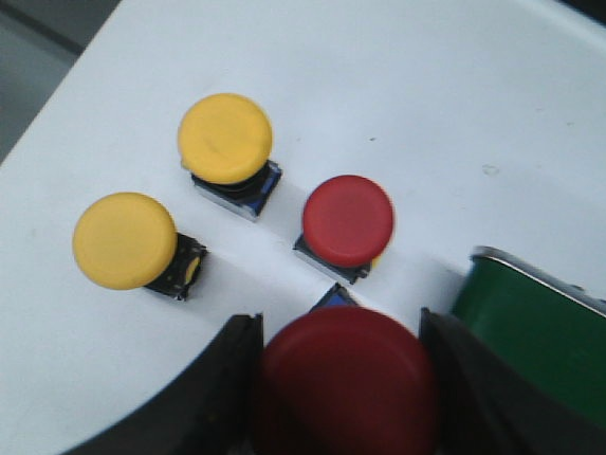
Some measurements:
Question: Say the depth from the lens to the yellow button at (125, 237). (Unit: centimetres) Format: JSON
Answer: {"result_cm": 20.2}

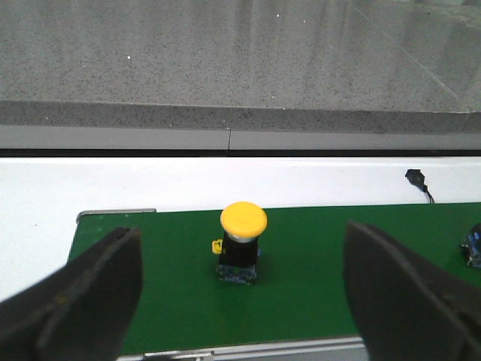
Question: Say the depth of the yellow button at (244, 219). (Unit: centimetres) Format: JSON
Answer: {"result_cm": 31.0}

